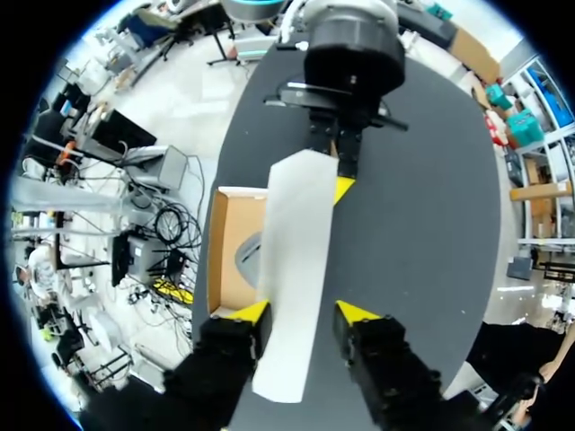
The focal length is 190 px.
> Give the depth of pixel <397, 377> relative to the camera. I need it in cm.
4 cm
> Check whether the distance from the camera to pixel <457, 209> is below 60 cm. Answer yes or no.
Yes
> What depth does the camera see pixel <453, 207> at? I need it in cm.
29 cm
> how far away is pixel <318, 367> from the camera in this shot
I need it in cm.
28 cm
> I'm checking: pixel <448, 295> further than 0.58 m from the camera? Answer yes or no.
No
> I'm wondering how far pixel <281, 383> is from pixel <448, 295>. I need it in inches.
15 in
